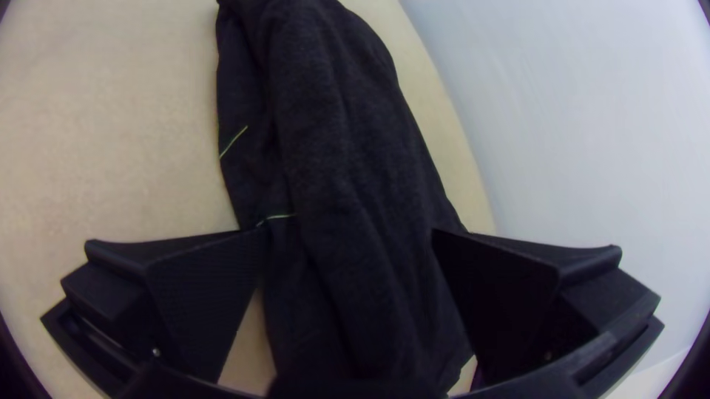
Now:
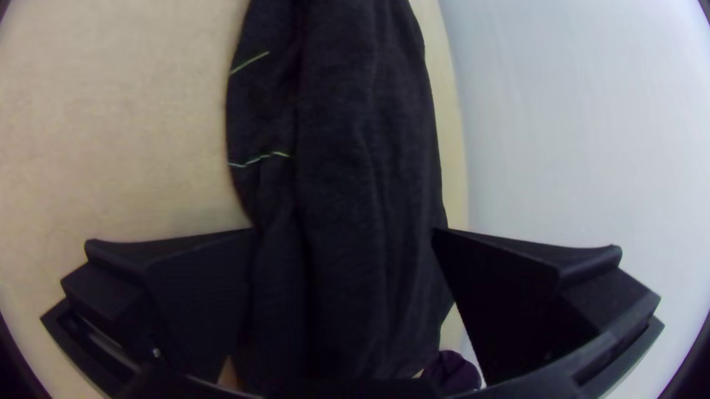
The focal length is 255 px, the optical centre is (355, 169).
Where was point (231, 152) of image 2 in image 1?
[244, 222]
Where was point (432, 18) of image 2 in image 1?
[394, 21]
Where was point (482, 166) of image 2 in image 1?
[487, 145]
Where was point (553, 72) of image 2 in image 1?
[527, 32]
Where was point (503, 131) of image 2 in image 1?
[497, 105]
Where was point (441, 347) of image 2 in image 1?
hidden
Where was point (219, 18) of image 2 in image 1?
[194, 108]
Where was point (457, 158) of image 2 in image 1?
[458, 148]
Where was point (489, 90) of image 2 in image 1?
[471, 70]
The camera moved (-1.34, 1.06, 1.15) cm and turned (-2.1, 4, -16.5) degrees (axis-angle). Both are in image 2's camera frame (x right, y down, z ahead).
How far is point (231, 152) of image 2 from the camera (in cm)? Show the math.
Same point in image 1: (244, 222)
Lens distortion: too large to triangulate
Depth ≈ 9.2 cm
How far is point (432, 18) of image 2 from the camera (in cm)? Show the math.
Same point in image 1: (394, 21)
Lens distortion: too large to triangulate
Depth ≈ 27.8 cm
